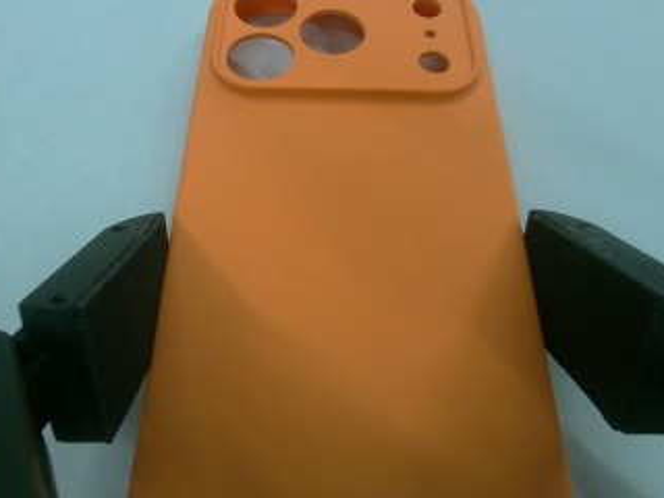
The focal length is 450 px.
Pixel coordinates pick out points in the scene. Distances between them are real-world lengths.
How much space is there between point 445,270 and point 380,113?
3.7cm

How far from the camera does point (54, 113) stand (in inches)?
4.72

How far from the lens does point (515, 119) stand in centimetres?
12.5

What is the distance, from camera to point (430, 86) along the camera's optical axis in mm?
99

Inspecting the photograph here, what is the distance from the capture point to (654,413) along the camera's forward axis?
0.067m

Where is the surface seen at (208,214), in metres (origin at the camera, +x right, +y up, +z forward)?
(-0.024, 0.007, 0.086)

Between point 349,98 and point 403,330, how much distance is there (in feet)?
0.171

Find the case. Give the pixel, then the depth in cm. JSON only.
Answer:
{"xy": [341, 187], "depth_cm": 8.9}

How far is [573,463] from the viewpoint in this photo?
8.9 cm

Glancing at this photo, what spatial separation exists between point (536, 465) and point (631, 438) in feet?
0.111

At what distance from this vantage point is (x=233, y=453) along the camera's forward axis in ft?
0.226

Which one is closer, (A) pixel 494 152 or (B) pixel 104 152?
(A) pixel 494 152

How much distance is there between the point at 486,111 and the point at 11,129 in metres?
0.121

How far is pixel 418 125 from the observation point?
3.78 inches

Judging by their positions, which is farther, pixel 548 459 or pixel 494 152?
pixel 494 152

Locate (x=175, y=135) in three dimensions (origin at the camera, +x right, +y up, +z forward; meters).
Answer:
(-0.042, 0.030, 0.118)

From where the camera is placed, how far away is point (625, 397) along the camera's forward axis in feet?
0.219

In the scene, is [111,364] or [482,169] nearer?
[111,364]
